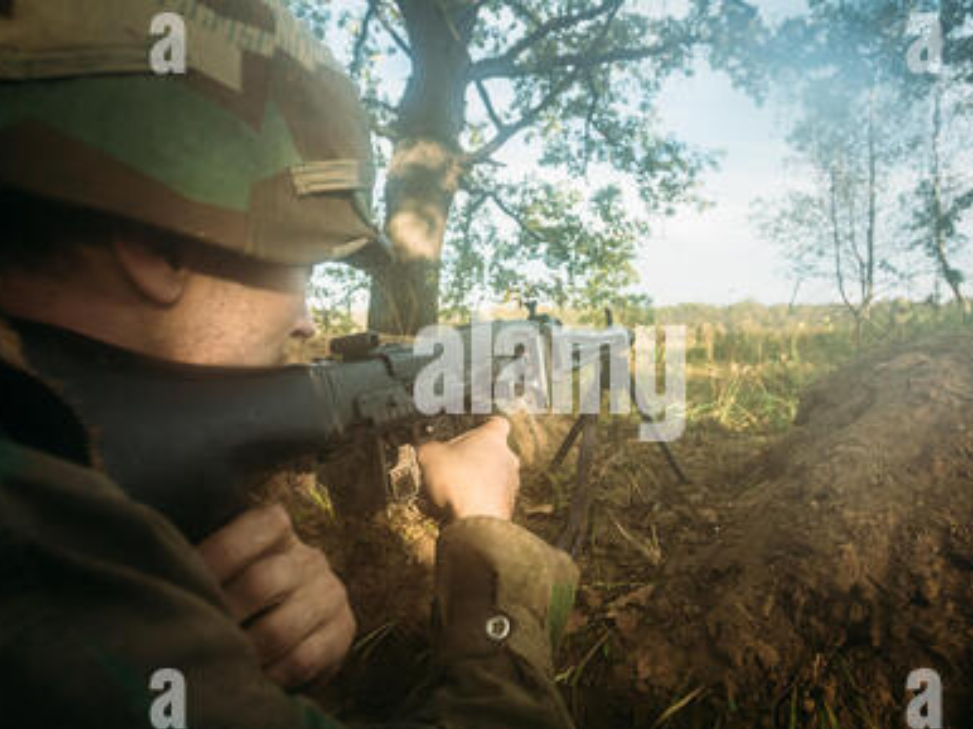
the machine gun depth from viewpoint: 546 mm
